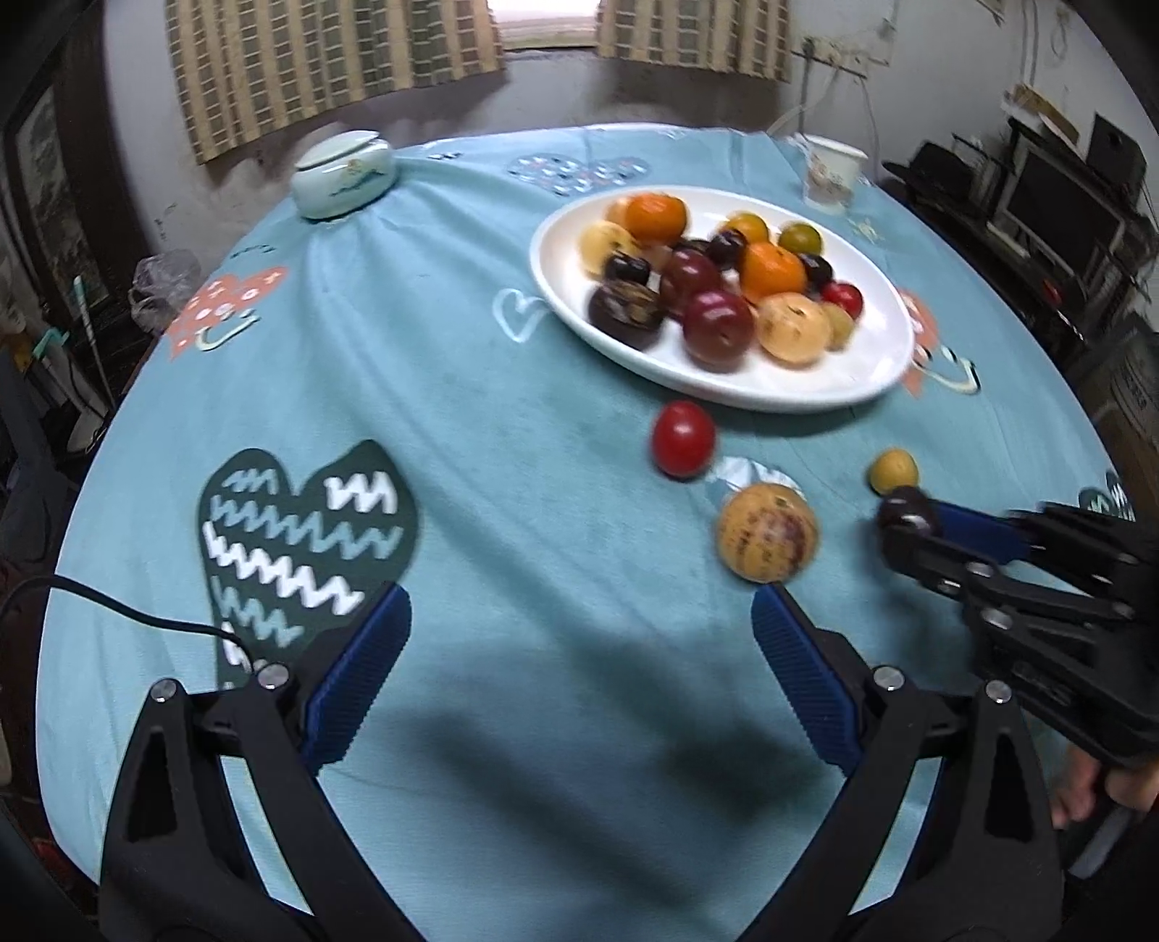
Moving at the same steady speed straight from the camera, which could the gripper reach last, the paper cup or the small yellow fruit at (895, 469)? the paper cup
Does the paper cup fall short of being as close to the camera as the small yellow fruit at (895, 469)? yes
